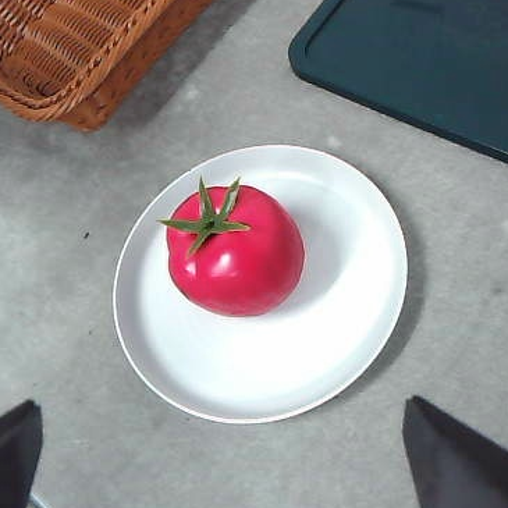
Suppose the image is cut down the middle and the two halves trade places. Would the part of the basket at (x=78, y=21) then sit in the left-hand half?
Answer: No
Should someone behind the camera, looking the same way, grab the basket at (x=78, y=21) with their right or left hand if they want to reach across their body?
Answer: Right
